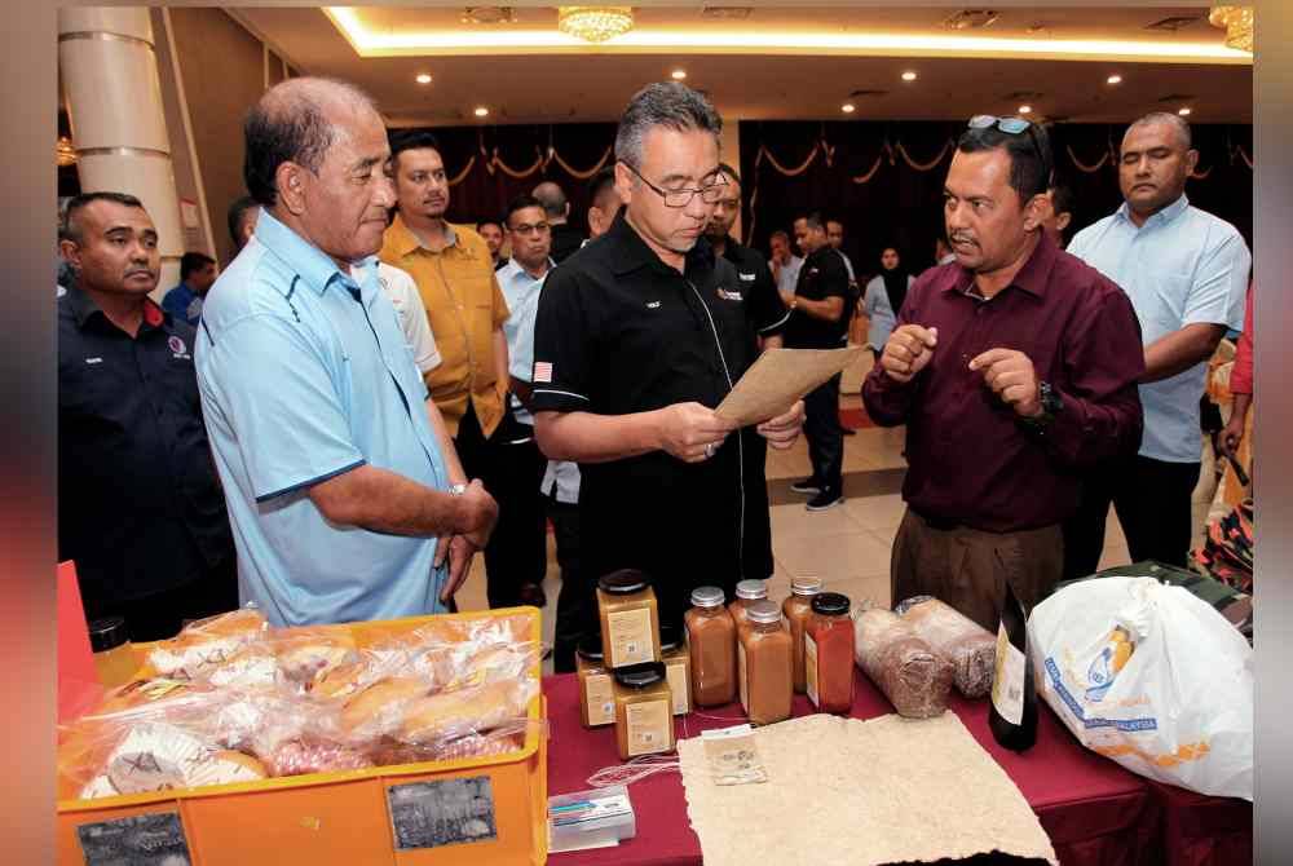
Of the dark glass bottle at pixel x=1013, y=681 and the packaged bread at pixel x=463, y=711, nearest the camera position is the packaged bread.
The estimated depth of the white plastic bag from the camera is 1.2 m.
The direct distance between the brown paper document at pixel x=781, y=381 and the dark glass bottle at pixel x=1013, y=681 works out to 0.5 m.
